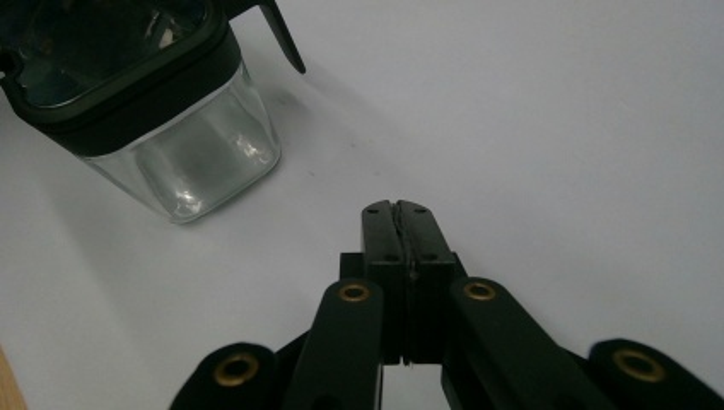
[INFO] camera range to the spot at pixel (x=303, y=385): 5.0 centimeters
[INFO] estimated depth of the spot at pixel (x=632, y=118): 19.4 centimeters
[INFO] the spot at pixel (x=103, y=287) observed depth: 17.6 centimeters
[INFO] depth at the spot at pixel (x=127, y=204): 19.6 centimeters
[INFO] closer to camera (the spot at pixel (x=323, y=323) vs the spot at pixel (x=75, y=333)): the spot at pixel (x=323, y=323)
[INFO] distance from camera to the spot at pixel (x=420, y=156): 19.5 centimeters
